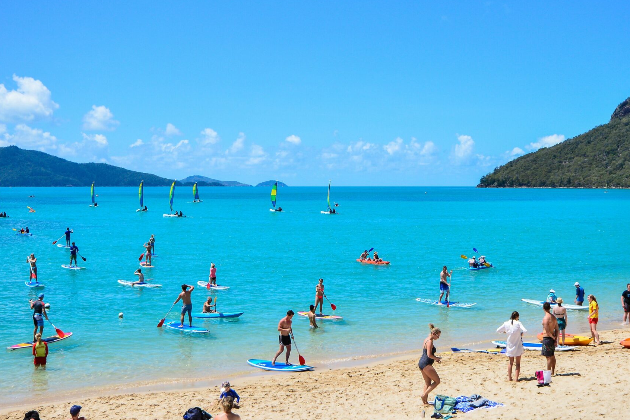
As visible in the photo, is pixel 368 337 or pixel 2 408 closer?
pixel 2 408

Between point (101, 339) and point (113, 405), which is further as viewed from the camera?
point (101, 339)

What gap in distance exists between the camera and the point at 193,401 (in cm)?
1312

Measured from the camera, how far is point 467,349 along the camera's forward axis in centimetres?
1736

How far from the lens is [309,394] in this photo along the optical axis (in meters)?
13.2

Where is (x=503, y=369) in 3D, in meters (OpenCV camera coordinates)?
(4.46, 3.79, 14.06)

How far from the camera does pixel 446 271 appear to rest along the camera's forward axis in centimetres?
2388

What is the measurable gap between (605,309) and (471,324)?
6149mm

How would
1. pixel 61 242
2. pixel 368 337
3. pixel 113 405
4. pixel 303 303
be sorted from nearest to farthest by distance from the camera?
1. pixel 113 405
2. pixel 368 337
3. pixel 303 303
4. pixel 61 242

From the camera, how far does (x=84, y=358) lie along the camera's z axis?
698 inches

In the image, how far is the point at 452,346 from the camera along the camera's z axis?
18218 millimetres

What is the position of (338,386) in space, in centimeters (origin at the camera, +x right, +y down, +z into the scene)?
(55, 403, 1388)

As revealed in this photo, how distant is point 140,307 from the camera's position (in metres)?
24.5

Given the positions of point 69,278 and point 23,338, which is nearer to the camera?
point 23,338

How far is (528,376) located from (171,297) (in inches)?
676

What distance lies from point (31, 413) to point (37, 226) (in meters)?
65.5

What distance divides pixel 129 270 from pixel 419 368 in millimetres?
26758

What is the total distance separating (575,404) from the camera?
34.6 feet

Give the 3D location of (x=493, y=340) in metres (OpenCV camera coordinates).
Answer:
(5.58, 4.09, 18.62)

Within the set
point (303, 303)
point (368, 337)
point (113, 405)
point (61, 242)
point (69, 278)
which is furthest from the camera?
point (61, 242)

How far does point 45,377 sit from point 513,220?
69.7 m

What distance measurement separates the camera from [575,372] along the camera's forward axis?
13.2 m

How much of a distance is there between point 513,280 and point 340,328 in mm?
13129
